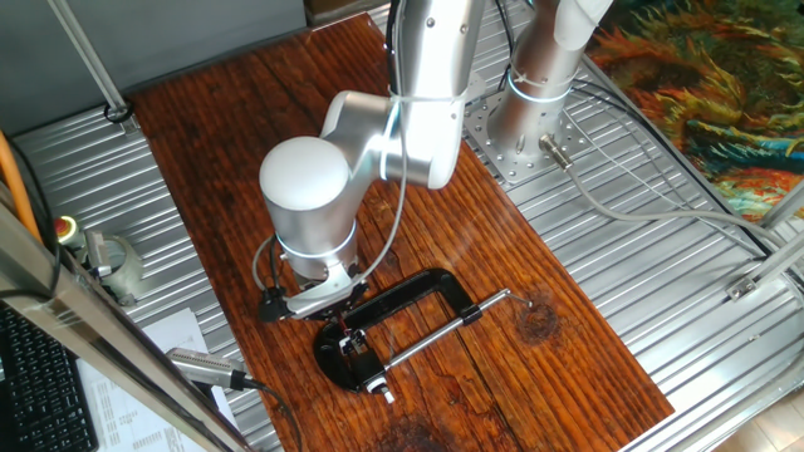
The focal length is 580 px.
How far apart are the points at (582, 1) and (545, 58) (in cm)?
13.3
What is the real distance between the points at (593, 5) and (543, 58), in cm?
12.5
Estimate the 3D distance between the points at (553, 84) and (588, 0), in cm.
18.9
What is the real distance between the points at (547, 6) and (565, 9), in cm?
3.6
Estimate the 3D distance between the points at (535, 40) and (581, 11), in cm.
10.4
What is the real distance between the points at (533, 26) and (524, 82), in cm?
11.4
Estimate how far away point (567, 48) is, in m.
1.00
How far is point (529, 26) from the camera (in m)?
1.01
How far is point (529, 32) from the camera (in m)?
1.01
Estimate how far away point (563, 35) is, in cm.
96.3
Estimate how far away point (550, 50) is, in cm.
100.3
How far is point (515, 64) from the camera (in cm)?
108.4
